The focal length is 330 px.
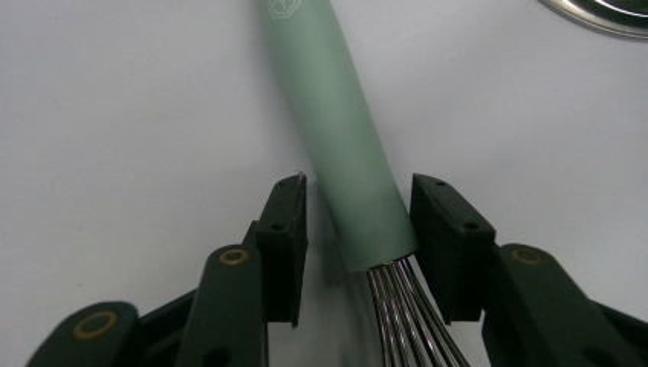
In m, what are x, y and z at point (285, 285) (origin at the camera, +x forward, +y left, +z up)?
(0.071, 0.008, -0.022)

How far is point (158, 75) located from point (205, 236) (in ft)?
0.200

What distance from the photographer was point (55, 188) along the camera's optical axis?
11.3 centimetres

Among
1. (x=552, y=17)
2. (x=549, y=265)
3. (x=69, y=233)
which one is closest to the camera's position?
(x=549, y=265)

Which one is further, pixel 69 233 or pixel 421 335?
pixel 69 233

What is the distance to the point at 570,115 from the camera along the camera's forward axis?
0.131 m

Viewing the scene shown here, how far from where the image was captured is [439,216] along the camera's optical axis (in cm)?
7.5

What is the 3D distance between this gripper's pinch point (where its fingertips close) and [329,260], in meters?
0.021

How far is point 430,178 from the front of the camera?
0.293ft

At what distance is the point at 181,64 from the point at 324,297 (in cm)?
9.8

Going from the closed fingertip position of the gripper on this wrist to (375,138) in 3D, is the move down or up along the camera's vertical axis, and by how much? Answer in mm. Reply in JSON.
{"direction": "up", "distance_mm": 21}

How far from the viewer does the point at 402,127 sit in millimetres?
125

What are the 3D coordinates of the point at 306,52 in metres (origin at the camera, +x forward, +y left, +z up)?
(0.101, 0.005, 0.040)

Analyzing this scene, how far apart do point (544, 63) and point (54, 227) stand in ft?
0.630

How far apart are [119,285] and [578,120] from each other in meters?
0.180

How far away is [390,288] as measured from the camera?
0.082m

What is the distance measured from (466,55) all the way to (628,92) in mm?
69

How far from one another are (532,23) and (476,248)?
0.385 ft

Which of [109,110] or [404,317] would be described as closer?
[404,317]

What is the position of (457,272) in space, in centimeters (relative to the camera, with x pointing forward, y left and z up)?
(6.9, -2.8, -1.9)

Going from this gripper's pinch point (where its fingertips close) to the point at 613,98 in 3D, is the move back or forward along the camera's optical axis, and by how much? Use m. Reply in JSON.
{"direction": "forward", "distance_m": 0.019}

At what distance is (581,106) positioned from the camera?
0.431 feet

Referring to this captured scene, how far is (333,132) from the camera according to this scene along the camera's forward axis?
9.7cm

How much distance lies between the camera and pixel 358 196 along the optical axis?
94 millimetres

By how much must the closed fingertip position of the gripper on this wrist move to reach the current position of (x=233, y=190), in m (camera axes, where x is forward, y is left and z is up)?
(0.003, 0.042, 0.005)

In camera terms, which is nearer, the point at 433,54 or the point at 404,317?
the point at 404,317

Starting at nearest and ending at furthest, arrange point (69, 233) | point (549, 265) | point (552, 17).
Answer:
point (549, 265), point (69, 233), point (552, 17)
